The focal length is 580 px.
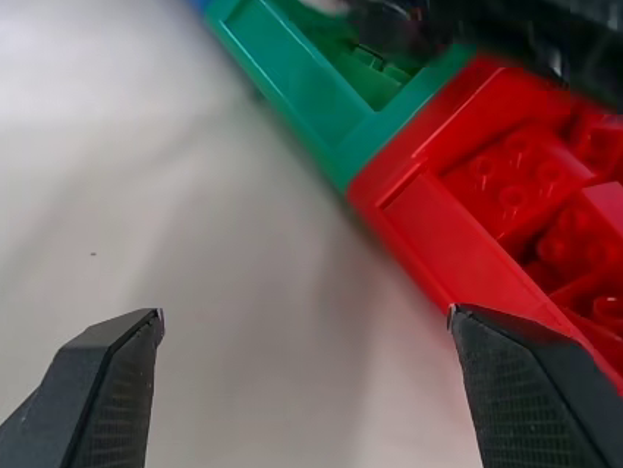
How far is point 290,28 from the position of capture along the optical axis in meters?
0.246

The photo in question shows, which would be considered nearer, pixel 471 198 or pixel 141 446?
pixel 141 446

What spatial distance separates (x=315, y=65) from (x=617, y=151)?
120 millimetres

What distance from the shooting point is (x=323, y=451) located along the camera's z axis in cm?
17.1

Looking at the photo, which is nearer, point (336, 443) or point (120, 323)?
point (120, 323)

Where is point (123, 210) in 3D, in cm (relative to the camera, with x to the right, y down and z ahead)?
(-7.5, -0.9, 22.9)

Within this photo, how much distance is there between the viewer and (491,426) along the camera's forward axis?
8.5 cm

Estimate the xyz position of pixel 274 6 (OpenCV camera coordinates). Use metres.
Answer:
(-0.016, -0.098, 0.257)

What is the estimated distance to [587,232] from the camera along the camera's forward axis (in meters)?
0.204

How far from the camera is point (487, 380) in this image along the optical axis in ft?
0.288

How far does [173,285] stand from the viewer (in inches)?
8.15

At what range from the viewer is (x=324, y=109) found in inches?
9.06

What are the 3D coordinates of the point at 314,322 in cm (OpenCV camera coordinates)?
(0.1, 3.1, 20.4)

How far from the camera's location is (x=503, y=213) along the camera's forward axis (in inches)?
8.24

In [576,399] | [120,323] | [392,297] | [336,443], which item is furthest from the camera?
[392,297]

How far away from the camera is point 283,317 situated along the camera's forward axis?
0.666ft

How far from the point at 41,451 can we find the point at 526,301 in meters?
0.152

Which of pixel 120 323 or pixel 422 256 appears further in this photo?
pixel 422 256

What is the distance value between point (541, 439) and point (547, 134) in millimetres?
173

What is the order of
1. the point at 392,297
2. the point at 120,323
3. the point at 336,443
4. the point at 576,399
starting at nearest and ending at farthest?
1. the point at 576,399
2. the point at 120,323
3. the point at 336,443
4. the point at 392,297

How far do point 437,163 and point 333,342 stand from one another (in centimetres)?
7.5

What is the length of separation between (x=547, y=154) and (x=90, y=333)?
0.183m

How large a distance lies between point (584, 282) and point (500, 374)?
0.425ft
